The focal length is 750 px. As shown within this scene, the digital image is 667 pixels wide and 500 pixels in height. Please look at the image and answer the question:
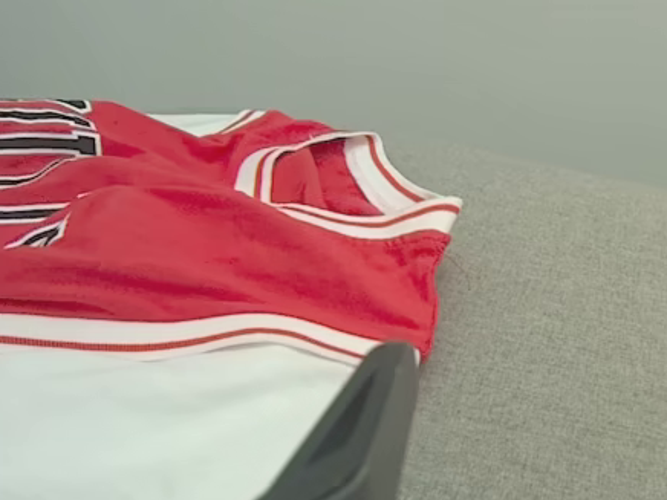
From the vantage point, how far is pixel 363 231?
0.307 m

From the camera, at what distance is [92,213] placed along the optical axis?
0.989 ft

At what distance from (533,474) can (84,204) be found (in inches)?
7.56

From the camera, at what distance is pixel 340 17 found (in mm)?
705

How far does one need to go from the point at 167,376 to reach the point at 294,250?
67mm

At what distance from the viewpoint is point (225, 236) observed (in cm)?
30.0

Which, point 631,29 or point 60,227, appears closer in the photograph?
point 60,227

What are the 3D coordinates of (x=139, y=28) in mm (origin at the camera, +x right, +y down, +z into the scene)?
(-167, -199, 768)

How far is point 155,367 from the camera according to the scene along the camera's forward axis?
0.835 ft

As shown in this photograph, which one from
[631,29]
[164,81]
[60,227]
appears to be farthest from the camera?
[164,81]

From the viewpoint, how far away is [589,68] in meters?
0.651

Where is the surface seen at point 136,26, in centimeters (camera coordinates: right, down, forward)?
(-17.0, -20.0, 76.9)

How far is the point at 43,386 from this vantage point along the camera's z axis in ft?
0.801

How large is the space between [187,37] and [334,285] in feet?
1.757

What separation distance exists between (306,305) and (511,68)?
0.471m

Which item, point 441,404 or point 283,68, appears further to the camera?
point 283,68

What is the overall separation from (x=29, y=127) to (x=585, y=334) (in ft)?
0.807

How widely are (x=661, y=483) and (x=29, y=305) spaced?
21.2cm

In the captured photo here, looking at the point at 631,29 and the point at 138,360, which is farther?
the point at 631,29

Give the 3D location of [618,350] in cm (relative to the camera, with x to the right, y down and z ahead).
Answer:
(10.8, 3.8, 27.3)

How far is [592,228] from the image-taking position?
353mm

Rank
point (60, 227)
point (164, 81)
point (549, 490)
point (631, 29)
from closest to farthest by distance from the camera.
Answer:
1. point (549, 490)
2. point (60, 227)
3. point (631, 29)
4. point (164, 81)

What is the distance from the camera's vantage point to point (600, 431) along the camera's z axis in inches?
9.38
